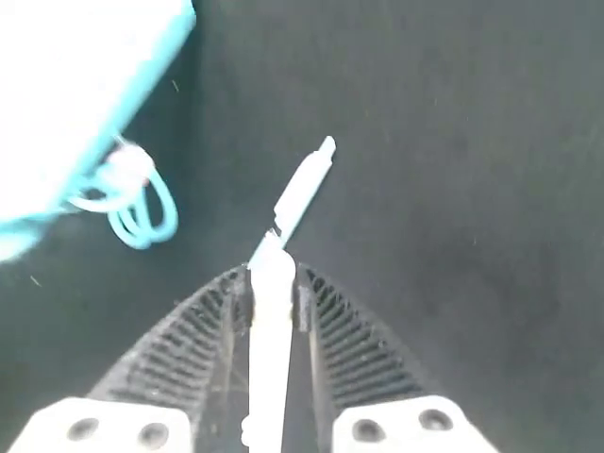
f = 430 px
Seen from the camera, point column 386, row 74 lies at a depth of 29 centimetres.
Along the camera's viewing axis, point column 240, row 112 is 28 centimetres out.
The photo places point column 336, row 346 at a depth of 10 centimetres.
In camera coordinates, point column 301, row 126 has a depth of 29 centimetres.
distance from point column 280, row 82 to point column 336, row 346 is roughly 22 centimetres
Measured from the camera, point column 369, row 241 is 29 centimetres away.
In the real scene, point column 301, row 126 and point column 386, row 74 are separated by 7 centimetres, point to point.
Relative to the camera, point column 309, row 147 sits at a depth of 29 centimetres.
